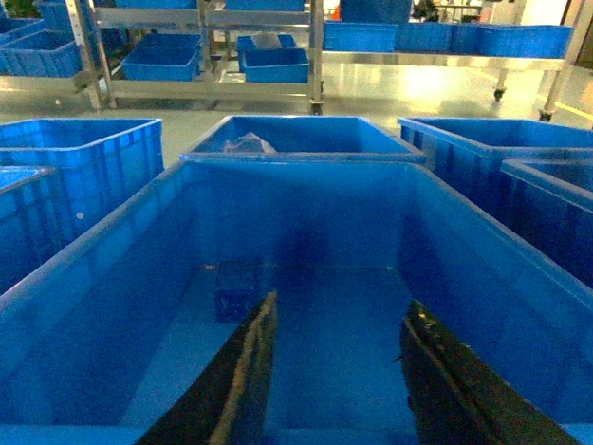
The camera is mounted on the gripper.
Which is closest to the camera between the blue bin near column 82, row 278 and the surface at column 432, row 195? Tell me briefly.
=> The blue bin near column 82, row 278 is in front.
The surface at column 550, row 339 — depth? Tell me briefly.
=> 225 millimeters from the camera.
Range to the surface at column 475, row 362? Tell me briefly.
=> That's 73 millimeters.
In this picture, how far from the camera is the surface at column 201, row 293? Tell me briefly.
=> Roughly 491 millimeters from the viewpoint.
